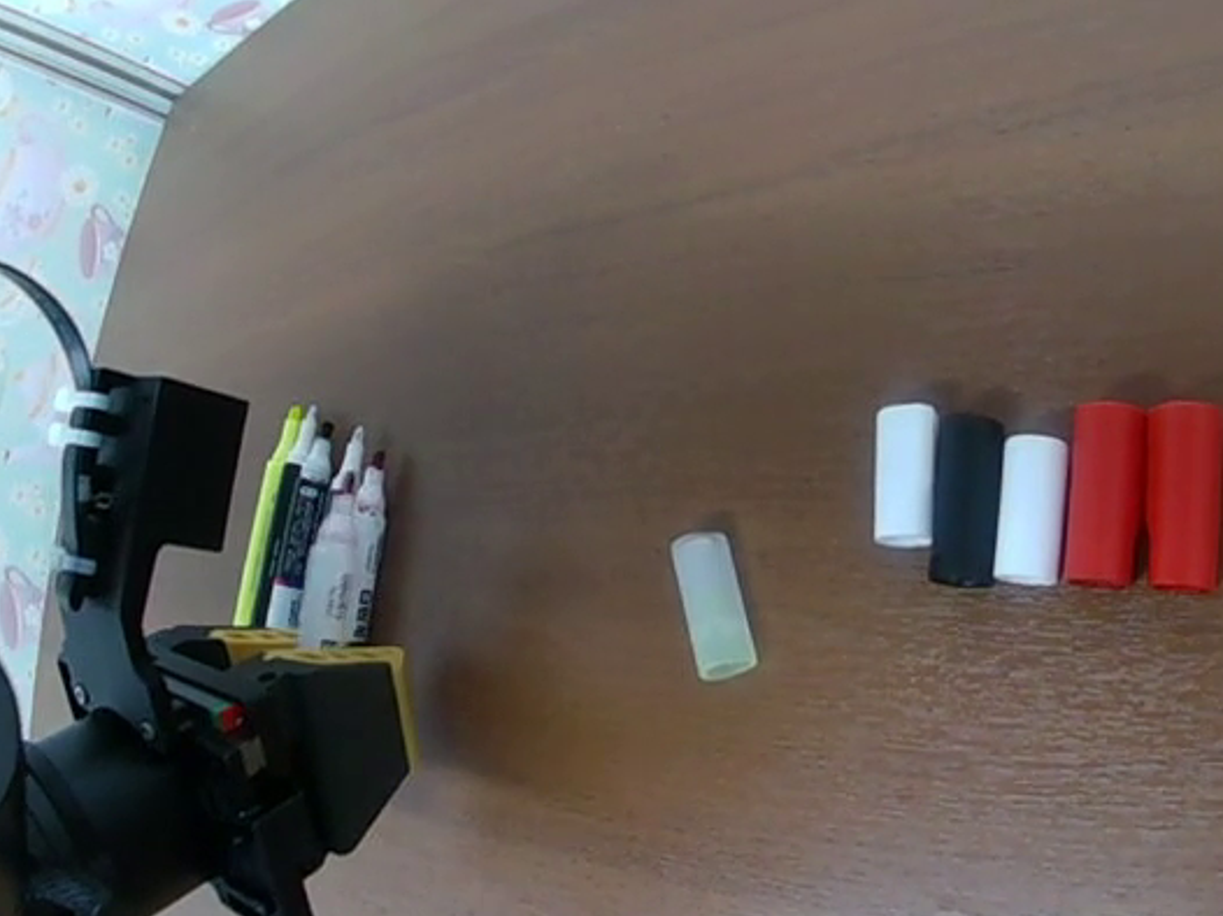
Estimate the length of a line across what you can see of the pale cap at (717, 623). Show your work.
Actual span ≈ 3.9 cm
Opposite edges: (697, 533), (730, 678)
Span in pixels = √((730 − 697)² + (678 − 533)²) = 149 px
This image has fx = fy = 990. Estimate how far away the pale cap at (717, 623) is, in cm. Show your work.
Depth = focal length × actual span / span in pixels = 990 × 3.9 / 149 = 25.9 cm
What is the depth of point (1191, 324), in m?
0.193
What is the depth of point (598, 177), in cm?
33.1
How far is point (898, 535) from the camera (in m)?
0.220
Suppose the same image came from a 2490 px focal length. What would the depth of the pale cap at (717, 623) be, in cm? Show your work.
Depth = focal length × actual span / span in pixels = 2490 × 3.9 / 149 = 65.2 cm
